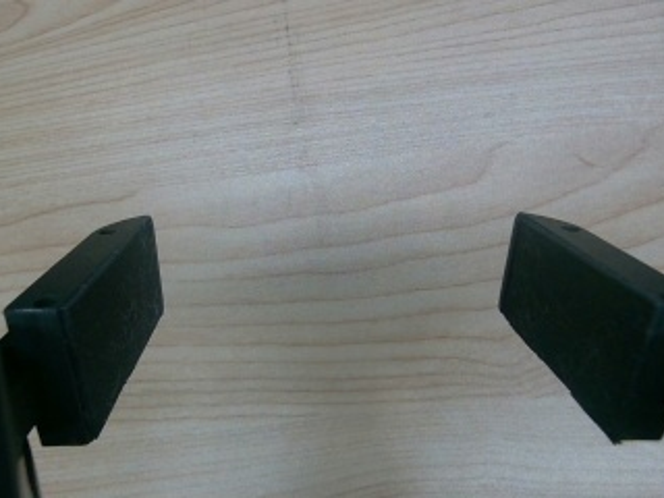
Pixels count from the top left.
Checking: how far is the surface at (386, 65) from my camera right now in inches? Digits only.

6.8

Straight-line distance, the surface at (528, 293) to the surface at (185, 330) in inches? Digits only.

4.4

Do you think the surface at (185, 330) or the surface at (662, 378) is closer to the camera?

surface at (662, 378)

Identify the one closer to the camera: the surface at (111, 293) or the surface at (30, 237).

surface at (111, 293)

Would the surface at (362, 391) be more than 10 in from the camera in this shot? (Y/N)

N

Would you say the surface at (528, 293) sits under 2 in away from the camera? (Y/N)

N

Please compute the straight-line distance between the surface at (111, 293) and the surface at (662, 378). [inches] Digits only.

3.7

